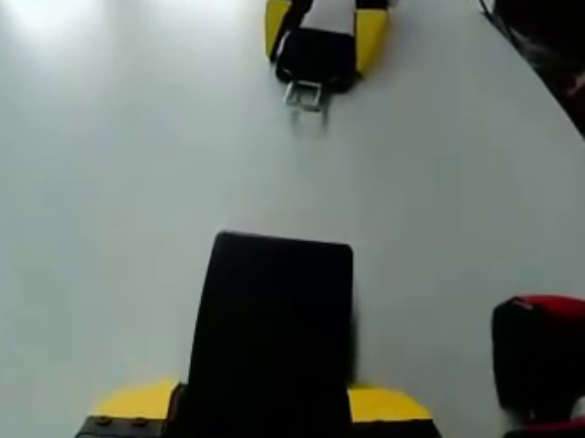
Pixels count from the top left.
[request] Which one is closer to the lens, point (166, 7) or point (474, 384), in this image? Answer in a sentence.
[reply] Point (474, 384) is closer.
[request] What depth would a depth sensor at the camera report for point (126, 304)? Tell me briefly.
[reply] Approximately 13.7 cm.
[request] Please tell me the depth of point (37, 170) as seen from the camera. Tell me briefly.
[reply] Roughly 17.6 cm.
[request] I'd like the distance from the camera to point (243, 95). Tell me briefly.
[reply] Estimated at 22.0 cm.
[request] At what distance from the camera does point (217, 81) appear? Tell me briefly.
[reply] Estimated at 22.9 cm.
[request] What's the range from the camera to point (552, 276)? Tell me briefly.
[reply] Depth: 15.8 cm.
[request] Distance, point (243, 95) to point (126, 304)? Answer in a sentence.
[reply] I get 14.5 cm.
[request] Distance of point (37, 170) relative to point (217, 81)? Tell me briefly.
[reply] Just about 12.8 cm.
